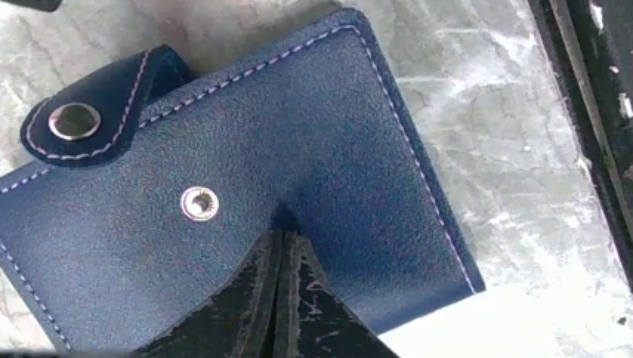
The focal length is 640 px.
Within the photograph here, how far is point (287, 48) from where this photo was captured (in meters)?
0.137

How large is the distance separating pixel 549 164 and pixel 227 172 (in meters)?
0.077

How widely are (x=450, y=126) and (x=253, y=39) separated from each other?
52 millimetres

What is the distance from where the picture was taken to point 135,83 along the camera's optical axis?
0.439 ft

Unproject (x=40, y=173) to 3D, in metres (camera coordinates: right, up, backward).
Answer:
(-0.063, 0.001, -0.146)

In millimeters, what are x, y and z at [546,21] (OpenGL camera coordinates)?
(53, 36, -146)

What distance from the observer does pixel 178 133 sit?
0.143 metres

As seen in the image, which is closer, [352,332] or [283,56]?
[352,332]

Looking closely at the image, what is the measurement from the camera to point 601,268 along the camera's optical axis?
16.1cm

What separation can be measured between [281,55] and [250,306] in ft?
0.203

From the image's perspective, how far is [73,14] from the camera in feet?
0.516

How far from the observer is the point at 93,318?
0.515ft

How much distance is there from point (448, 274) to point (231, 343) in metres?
0.076

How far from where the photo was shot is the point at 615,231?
0.519 feet

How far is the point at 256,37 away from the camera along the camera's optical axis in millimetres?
154

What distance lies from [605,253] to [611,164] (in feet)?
0.075

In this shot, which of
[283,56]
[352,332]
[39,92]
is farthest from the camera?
[39,92]

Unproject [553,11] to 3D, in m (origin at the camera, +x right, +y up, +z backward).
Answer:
(0.054, 0.038, -0.145)

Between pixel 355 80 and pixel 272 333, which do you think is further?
pixel 355 80

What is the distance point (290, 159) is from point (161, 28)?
0.156 feet

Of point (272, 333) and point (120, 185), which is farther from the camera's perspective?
point (120, 185)

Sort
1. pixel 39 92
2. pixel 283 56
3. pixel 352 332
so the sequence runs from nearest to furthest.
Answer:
pixel 352 332, pixel 283 56, pixel 39 92

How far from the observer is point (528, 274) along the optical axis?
0.163m
